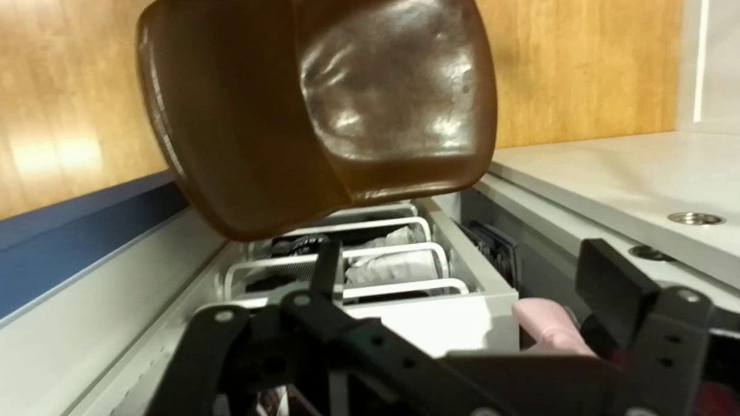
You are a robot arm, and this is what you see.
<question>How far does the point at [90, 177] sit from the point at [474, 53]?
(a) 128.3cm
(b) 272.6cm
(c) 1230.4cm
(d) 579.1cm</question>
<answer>(a)</answer>
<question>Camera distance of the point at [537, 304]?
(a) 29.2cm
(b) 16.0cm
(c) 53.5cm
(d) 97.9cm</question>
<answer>(c)</answer>
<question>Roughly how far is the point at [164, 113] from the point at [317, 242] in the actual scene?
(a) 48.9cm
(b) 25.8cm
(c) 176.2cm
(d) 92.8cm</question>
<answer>(a)</answer>
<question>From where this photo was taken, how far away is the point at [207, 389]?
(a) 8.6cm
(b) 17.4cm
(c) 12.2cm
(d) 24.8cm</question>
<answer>(a)</answer>
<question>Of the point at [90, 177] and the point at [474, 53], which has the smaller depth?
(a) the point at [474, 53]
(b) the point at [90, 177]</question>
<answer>(a)</answer>
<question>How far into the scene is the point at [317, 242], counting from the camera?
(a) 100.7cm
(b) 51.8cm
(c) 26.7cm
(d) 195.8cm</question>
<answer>(a)</answer>
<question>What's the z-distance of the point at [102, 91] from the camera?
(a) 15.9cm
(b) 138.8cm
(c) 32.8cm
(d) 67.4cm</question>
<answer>(b)</answer>
